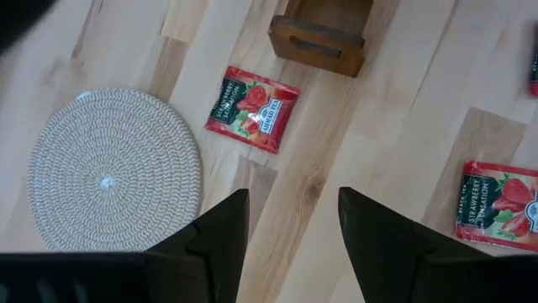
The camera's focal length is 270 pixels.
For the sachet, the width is 70 mm.
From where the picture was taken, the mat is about 275 mm away.
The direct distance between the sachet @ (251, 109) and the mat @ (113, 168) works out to 153 mm.
